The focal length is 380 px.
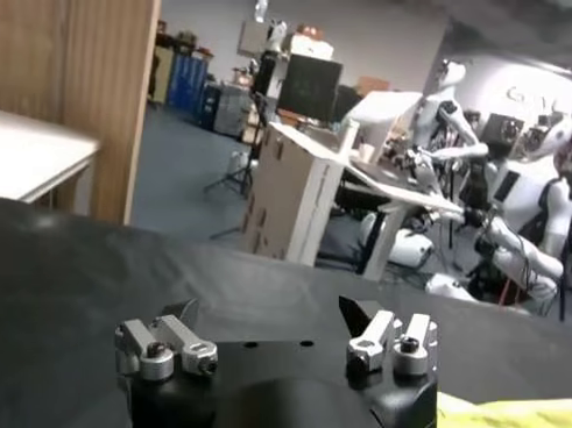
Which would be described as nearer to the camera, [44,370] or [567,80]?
[44,370]

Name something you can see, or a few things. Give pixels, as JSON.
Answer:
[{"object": "shirt", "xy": [512, 412]}]

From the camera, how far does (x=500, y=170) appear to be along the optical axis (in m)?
2.074

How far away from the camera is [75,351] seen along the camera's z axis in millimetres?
338

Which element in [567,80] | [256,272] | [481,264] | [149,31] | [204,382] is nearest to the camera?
[204,382]

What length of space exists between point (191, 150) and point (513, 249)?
3.674m

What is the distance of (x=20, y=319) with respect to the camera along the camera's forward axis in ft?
1.153

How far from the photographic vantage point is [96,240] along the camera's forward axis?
0.527 metres

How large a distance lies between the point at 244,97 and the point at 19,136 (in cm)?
539.0

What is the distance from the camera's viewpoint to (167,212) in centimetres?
270.1

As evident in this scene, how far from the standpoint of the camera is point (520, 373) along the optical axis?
1.787 feet

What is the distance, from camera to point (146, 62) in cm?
92.6

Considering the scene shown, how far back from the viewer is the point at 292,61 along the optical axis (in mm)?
2194

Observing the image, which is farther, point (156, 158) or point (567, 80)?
point (567, 80)

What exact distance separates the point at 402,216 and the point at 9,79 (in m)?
1.527

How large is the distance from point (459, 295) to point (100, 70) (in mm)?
1938

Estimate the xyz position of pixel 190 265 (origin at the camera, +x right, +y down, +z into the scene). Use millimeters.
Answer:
(-138, 74, 541)

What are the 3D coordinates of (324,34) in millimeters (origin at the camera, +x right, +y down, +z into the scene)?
(671, -3191, 6847)
